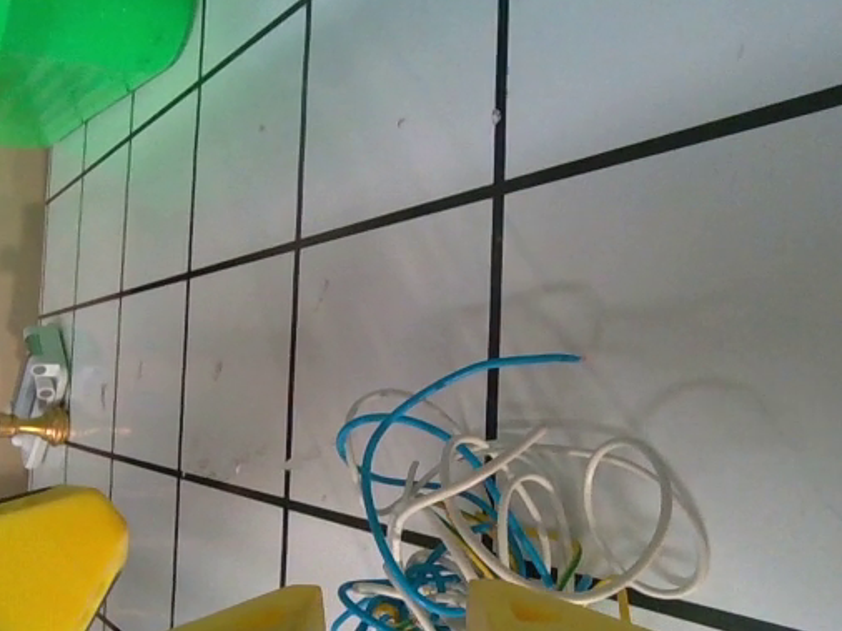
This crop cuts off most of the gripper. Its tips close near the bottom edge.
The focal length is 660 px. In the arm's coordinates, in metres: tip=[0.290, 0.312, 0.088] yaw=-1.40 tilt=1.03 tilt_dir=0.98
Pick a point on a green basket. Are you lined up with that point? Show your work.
Green basket: pixel (25, 52)
Spot straight below the gripper: (655, 569)
Gap right in the picture ≈ -0.240 m
Gap up in the picture ≈ 0.221 m
Picture right, in the arm's axes = (cos(yaw), sin(yaw)) = (cos(-1.40), sin(-1.40)) = (0.170, -0.985)
Picture up, in the arm's axes = (-sin(yaw), cos(yaw)) = (0.985, 0.170)
Move = gap right · picture right + gap up · picture up = -0.240 · (0.170, -0.985) + 0.221 · (0.985, 0.170) = (0.177, 0.274) m
New position = tip + move = (0.290, 0.312) + (0.177, 0.274) = (0.467, 0.586) m
Distance to move = √(0.177² + 0.274²) = 0.326 m
Lined up (within 0.02 m)? 0.326 ≥ 0.02, so no
